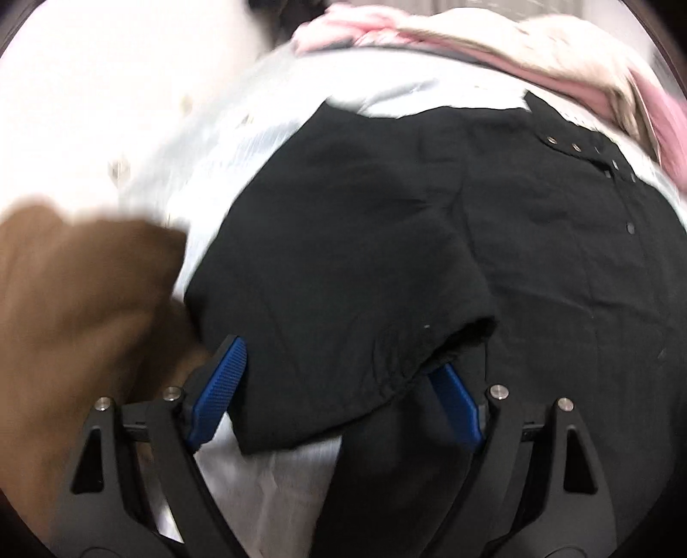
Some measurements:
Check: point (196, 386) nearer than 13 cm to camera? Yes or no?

Yes

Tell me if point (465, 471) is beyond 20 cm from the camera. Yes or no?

No

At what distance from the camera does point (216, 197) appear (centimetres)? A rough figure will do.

23

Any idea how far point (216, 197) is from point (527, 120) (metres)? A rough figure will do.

0.40

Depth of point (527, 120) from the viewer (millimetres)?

241

